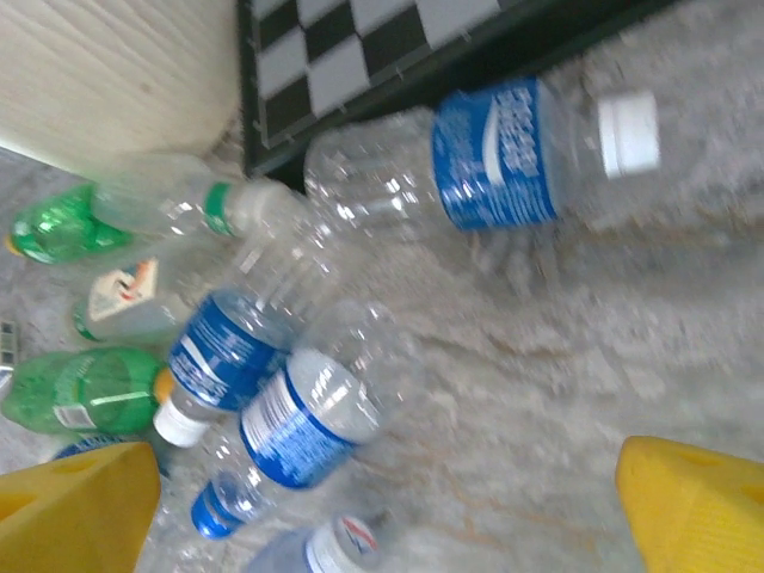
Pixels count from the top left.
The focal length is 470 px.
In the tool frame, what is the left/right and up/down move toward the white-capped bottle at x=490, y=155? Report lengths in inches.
Move 1.7 in right and 1.5 in up.
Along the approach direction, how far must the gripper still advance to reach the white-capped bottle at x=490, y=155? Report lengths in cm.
12.7 cm forward.
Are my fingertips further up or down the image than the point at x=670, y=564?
The fingertips are further up in the image.
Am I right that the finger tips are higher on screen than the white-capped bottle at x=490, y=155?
No.
